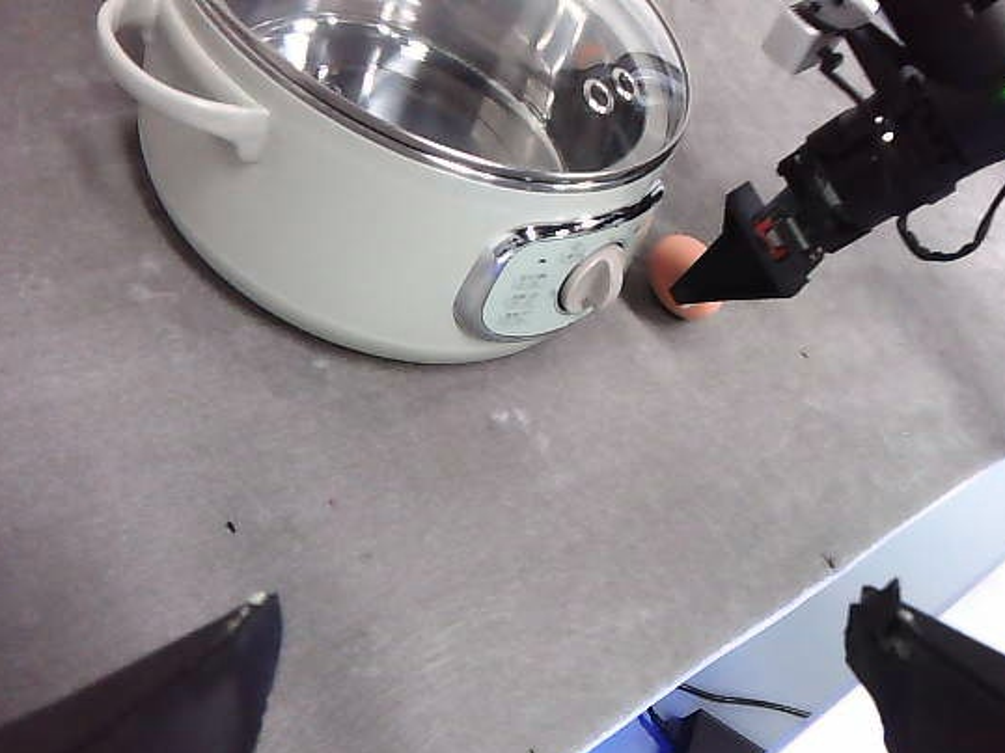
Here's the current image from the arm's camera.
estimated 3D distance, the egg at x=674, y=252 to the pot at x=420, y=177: 244 mm
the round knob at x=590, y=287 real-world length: 38 mm
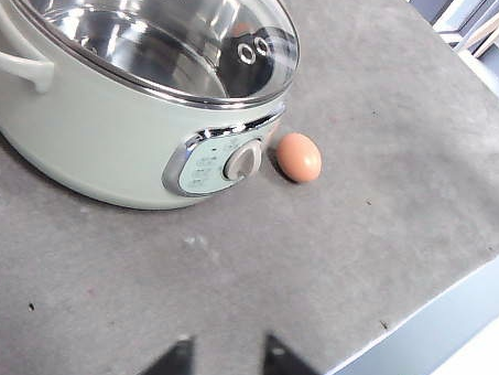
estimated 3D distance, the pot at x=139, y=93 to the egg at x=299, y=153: 249 mm
